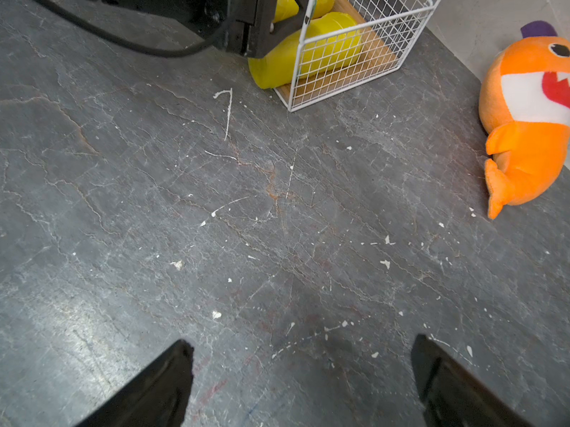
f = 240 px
Prompt: Can you tell how far the yellow roll @ (334, 52) is from the camera?
[A] 104 millimeters [B] 261 millimeters [C] 165 millimeters [D] 66 millimeters
Response: [B] 261 millimeters

Prompt: What's the straight distance from the yellow roll @ (334, 52) over to the orange plush shark @ (536, 79)?
[A] 237 millimeters [B] 1667 millimeters [C] 870 millimeters [D] 454 millimeters
Response: [A] 237 millimeters

Prompt: How long is the orange plush shark in actual size?
[A] 166 millimeters [B] 232 millimeters
Response: [B] 232 millimeters

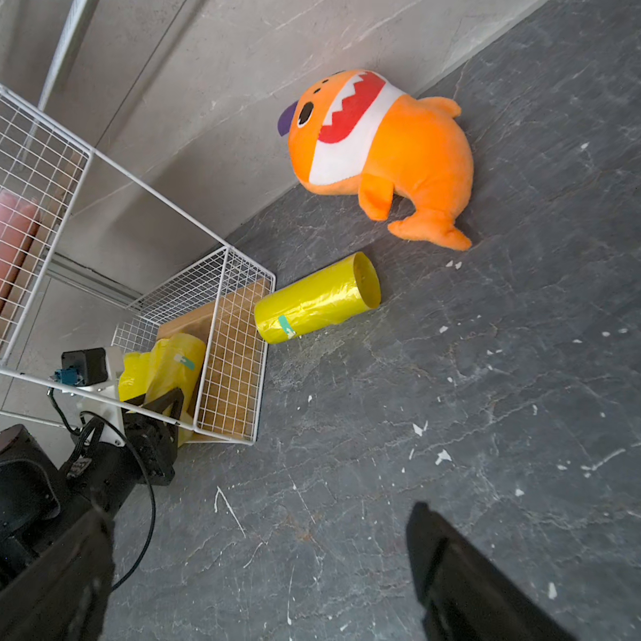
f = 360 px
Prompt: Can you tell how far the yellow roll @ (337, 292) is from the camera?
[A] 462 millimeters [B] 324 millimeters
Response: [B] 324 millimeters

Prompt: What's the straight distance from the yellow roll @ (337, 292) over to the orange plush shark @ (377, 143)?
[A] 243 millimeters [B] 127 millimeters [C] 66 millimeters [D] 465 millimeters
Response: [B] 127 millimeters

Prompt: How long is the yellow roll @ (337, 292) in actual size?
[A] 132 millimeters [B] 85 millimeters
Response: [A] 132 millimeters

